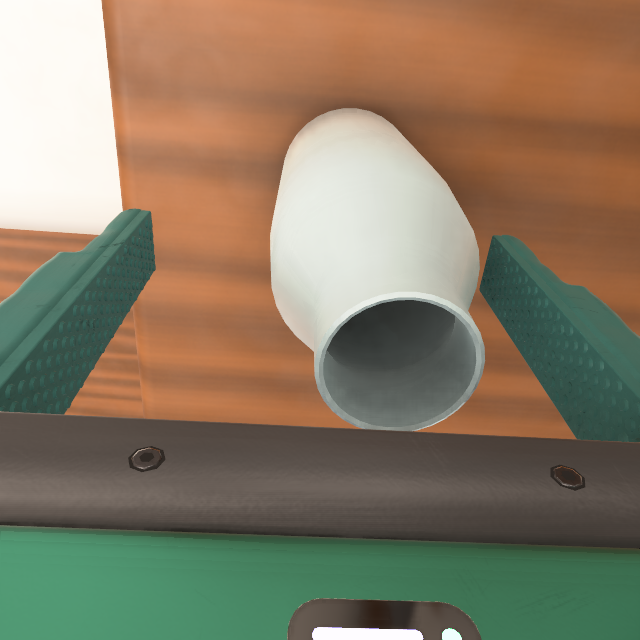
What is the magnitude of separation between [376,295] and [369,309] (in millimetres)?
104

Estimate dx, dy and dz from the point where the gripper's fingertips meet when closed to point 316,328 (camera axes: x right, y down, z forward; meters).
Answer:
(-0.002, 0.029, -0.076)

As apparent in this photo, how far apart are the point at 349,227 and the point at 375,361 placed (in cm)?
5.5

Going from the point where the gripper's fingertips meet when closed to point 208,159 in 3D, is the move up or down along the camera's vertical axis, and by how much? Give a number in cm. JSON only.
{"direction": "up", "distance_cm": 5.7}

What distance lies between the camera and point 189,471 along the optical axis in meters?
0.070

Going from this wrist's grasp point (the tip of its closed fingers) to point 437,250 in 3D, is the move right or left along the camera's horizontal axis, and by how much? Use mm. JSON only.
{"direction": "right", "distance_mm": 30}

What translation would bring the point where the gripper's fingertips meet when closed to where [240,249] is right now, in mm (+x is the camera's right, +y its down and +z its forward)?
(-46, -13, 94)

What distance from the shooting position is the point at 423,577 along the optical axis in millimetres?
58

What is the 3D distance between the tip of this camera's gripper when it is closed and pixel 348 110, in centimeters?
8.8

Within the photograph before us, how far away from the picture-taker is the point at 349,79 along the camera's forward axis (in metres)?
0.259

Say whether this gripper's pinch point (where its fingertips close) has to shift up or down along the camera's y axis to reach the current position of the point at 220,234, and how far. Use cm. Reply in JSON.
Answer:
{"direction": "up", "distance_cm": 2.1}

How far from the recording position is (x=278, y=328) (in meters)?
0.326

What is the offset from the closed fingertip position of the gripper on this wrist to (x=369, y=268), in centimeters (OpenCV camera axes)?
(1.1, 1.4, -7.8)

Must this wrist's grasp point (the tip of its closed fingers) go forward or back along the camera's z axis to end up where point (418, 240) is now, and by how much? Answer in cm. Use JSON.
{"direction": "back", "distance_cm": 6.9}

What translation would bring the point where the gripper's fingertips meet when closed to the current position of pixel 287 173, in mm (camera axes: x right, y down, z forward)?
(-14, -31, 2)

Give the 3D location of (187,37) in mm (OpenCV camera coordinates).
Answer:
(-62, -132, 248)

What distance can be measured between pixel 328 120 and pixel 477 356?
155mm

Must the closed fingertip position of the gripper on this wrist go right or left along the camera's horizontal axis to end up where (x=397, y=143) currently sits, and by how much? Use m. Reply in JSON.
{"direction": "right", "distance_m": 0.027}

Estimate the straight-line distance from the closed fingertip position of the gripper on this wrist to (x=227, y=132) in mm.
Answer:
105

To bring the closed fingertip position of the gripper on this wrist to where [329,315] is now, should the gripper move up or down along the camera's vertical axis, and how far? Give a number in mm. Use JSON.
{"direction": "down", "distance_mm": 25}
